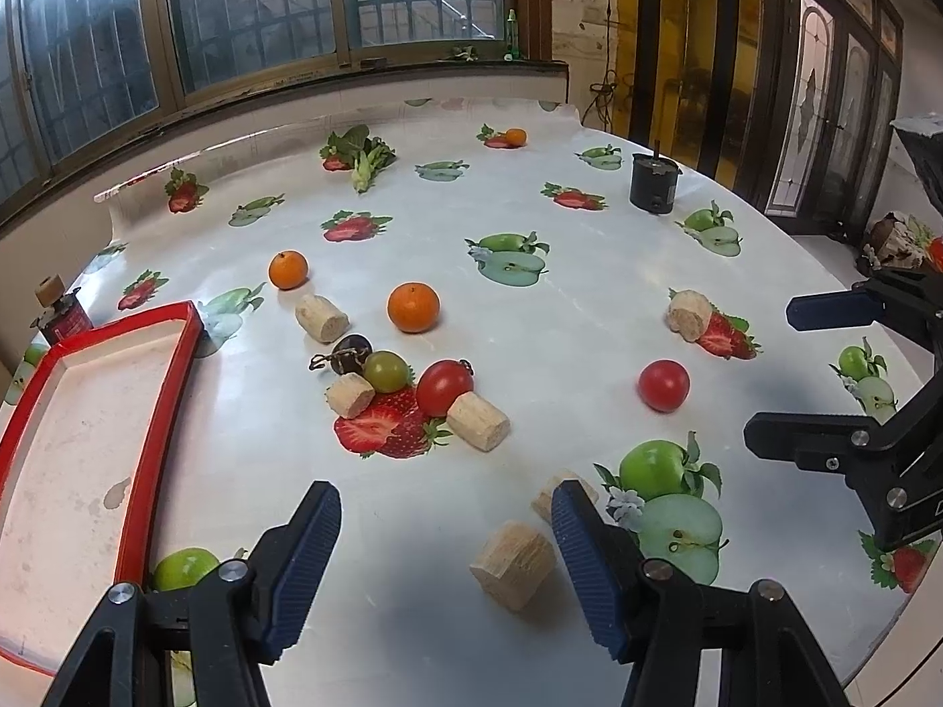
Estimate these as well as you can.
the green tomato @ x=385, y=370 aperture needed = 2.8 centimeters
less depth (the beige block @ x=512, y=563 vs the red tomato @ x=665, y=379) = the beige block
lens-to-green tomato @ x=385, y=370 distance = 24.5 centimeters
